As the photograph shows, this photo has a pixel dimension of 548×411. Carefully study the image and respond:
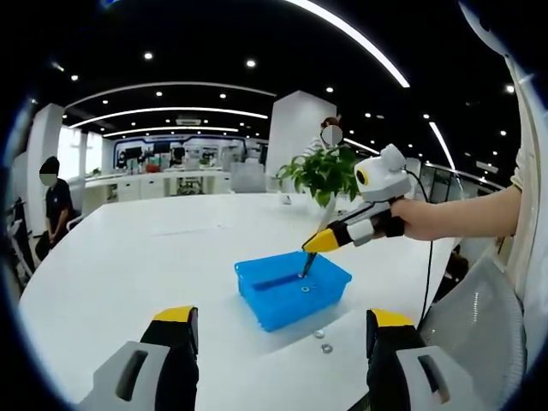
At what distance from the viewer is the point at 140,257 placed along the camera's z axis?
329 millimetres

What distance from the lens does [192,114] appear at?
3.97m

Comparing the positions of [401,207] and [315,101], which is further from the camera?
[315,101]

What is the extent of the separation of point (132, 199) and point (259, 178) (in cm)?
187.2

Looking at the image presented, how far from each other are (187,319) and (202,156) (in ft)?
17.70

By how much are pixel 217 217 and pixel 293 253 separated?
17.38 inches

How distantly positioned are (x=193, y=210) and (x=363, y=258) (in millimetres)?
693

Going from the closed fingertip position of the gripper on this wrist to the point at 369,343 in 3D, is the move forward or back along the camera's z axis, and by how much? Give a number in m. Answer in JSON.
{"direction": "back", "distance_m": 0.039}

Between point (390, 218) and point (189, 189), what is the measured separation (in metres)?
4.77

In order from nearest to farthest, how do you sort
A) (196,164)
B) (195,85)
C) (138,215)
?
(138,215) < (195,85) < (196,164)

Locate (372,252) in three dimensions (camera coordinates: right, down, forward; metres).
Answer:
(0.276, 0.091, 0.512)

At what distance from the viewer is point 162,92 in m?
2.46

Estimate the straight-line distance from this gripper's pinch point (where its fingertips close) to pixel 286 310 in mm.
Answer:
117

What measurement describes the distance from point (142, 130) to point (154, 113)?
699 mm

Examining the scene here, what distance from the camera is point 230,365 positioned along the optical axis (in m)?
0.16

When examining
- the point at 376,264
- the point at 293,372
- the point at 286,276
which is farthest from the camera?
the point at 376,264

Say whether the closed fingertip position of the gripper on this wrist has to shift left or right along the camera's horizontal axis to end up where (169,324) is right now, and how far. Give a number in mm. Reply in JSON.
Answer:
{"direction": "left", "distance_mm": 65}

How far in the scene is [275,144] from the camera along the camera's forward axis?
131.28 inches

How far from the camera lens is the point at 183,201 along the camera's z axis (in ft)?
2.80

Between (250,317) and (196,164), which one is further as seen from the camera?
(196,164)

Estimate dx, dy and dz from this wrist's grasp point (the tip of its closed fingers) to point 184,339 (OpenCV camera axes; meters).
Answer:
(-0.050, -0.004, -0.053)

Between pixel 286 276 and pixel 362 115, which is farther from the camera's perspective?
pixel 362 115

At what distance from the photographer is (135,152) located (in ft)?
11.08

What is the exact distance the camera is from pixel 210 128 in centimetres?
445.0

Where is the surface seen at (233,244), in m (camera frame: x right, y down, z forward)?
(-0.138, 0.058, 0.475)

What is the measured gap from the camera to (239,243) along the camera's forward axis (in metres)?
0.48

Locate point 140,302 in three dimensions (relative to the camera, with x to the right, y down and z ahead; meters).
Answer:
(-0.242, 0.134, 0.211)
